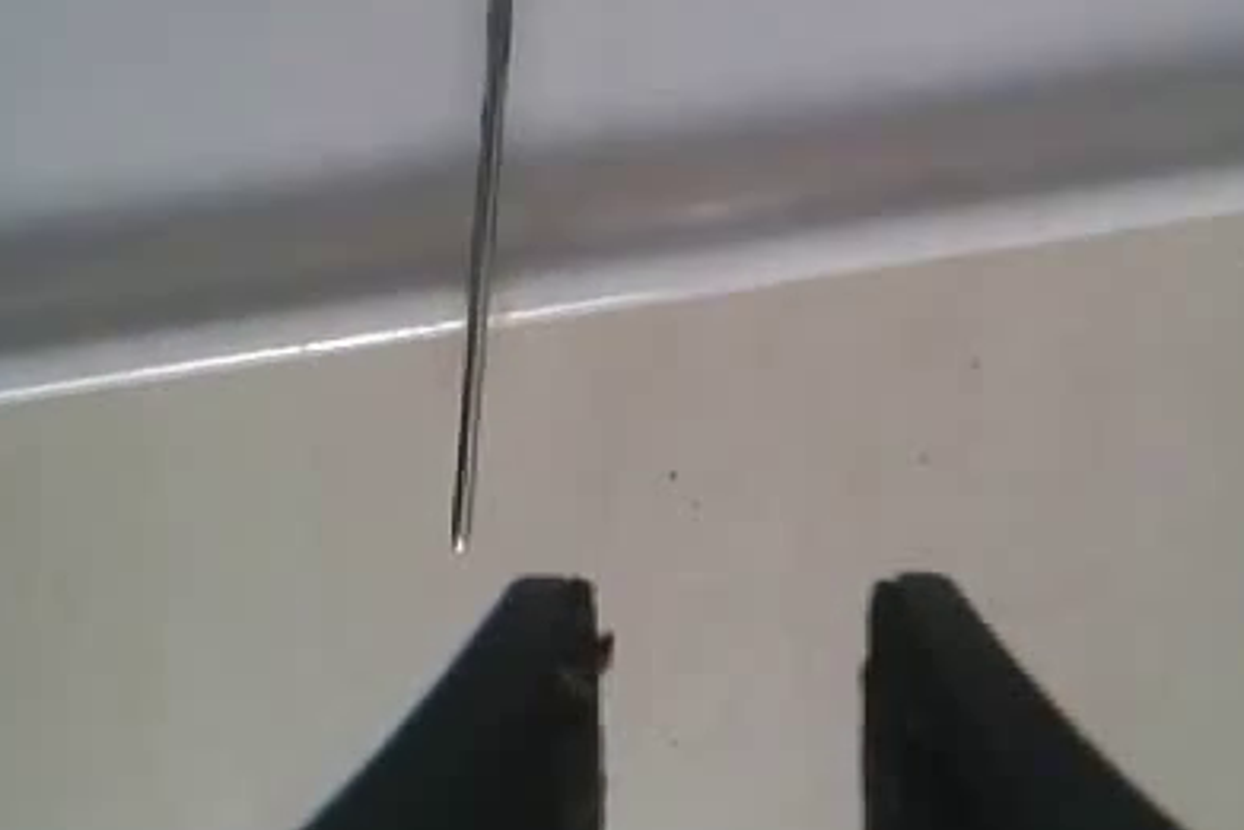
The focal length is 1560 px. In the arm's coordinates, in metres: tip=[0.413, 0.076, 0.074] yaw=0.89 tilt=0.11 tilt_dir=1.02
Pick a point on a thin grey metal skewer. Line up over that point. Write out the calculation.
Thin grey metal skewer: at (485, 303)
Spot straight below the gripper: (655, 294)
Gap right in the image: about -0.021 m
Gap up in the image: about -0.001 m
Image right, in the arm's axes = (cos(yaw), sin(yaw)) = (cos(0.89), sin(0.89)) = (0.629, 0.777)
Image up, in the arm's axes = (-sin(yaw), cos(yaw)) = (-0.777, 0.629)
Move = gap right * image right + gap up * image up = -0.021 * (0.629, 0.777) + (-0.001) * (-0.777, 0.629) = (-0.012, -0.017) m
Target = tip + move = (0.413, 0.076) + (-0.012, -0.017) = (0.401, 0.059) m
Distance to move = sqrt((-0.012)^2 + (-0.017)^2) = 0.021 m
Already lined up (within 0.02 m)? 0.021 >= 0.02, so no
